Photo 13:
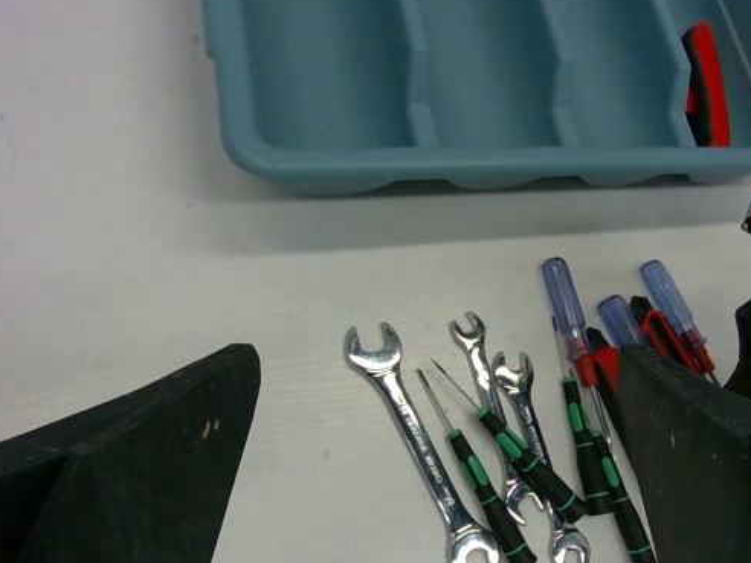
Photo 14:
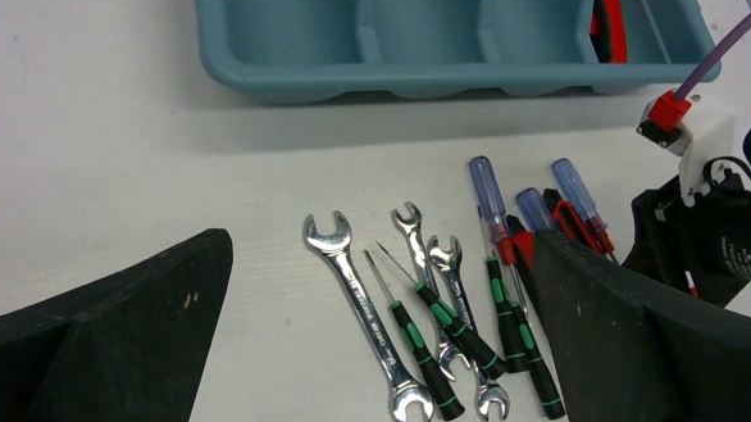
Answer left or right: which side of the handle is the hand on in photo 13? Left.
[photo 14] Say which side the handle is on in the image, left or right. Right.
